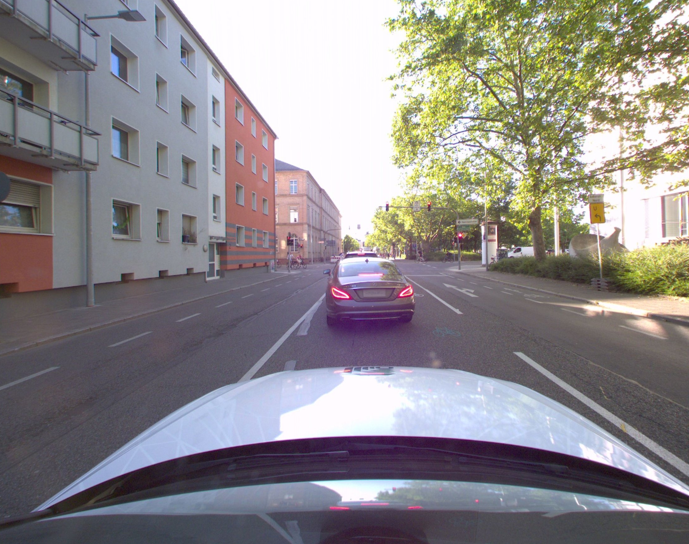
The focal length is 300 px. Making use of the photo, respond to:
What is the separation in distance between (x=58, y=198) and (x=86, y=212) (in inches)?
33.4

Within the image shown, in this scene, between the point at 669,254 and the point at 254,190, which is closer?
the point at 669,254

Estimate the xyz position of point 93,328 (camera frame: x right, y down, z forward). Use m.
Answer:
(-5.65, 1.23, 7.41)

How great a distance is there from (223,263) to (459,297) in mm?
14198

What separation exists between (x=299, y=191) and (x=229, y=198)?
26449 mm

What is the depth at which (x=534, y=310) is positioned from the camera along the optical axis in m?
7.79

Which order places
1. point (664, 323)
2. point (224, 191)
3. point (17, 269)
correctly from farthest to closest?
point (224, 191)
point (17, 269)
point (664, 323)

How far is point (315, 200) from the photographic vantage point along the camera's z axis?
52.6 meters

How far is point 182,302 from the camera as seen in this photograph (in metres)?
10.7

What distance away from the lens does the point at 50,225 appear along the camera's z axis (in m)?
8.76

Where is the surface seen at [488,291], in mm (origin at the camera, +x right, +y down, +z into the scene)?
(5628, 750, 11582)

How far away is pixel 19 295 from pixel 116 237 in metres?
3.47

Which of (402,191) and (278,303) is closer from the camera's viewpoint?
(278,303)

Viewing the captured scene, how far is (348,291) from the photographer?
19.0 ft

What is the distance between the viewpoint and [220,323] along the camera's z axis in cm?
750

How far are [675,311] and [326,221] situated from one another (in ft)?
191

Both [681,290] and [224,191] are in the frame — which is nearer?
[681,290]

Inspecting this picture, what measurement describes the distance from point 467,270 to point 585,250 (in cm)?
1145

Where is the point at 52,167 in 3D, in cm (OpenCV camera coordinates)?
(-771, -276, 846)

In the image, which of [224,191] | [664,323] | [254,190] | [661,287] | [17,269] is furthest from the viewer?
[254,190]

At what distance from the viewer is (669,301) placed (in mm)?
7754

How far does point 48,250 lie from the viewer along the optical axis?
8653mm

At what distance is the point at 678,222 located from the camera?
16966mm
